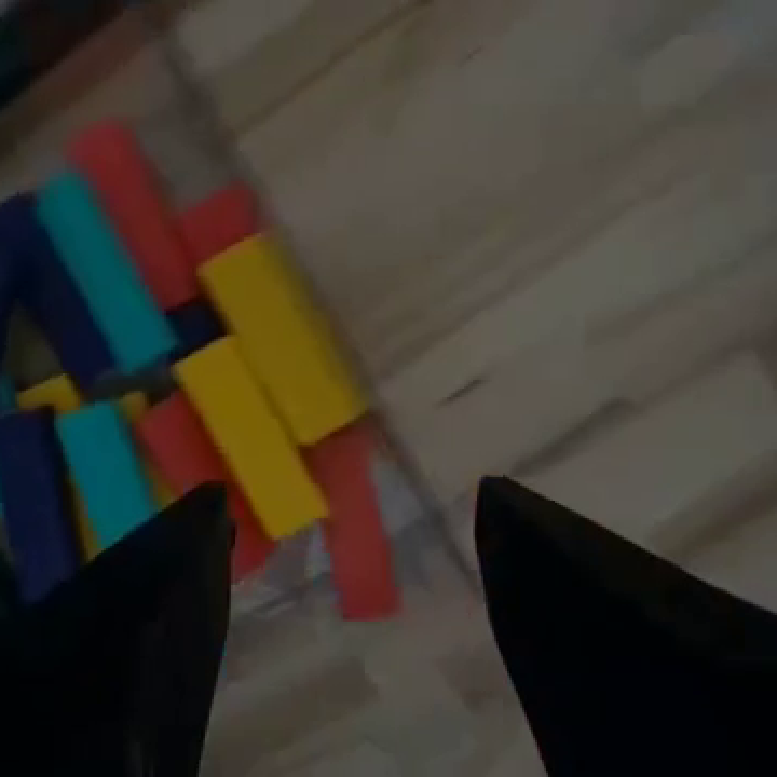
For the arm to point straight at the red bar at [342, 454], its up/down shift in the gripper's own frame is 6 centimetres down.
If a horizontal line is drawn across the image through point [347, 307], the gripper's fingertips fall below it.
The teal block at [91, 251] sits 19 centimetres from the gripper's fingertips.
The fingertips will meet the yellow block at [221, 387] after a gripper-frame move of 4 centimetres to the left, 3 centimetres down and 14 centimetres forward.
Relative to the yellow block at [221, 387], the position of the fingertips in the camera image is lower.
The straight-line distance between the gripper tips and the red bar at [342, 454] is 16 centimetres.
